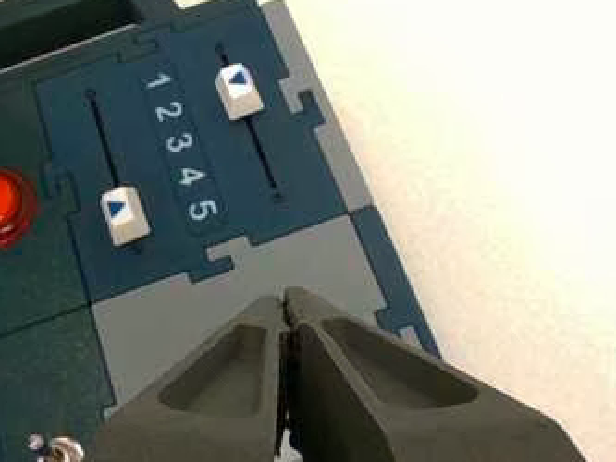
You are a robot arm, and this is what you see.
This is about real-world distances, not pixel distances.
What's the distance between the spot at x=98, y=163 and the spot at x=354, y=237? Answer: roughly 102mm
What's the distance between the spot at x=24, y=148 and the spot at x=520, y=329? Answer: roughly 228mm
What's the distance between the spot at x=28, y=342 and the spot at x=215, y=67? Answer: roughly 128mm
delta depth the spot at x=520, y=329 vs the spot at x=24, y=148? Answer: Depth difference is 60mm.
